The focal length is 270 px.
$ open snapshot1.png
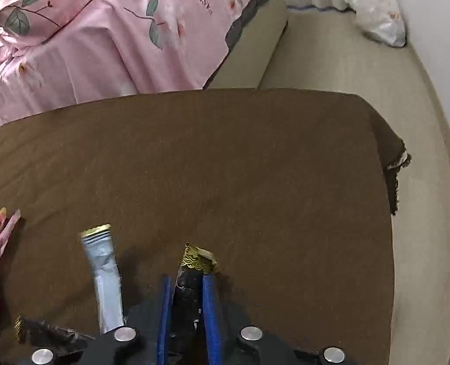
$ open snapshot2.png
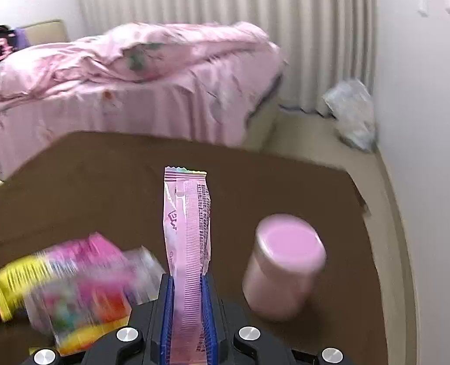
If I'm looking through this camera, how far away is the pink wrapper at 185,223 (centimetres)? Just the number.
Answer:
13
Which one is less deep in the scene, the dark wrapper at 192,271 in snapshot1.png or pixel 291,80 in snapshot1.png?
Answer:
dark wrapper at 192,271 in snapshot1.png
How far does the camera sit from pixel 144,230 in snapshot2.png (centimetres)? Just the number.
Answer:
28
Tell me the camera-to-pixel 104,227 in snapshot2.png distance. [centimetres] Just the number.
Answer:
27
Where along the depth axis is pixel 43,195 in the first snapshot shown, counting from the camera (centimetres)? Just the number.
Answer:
21
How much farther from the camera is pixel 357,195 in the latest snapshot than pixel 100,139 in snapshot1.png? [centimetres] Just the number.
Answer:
15
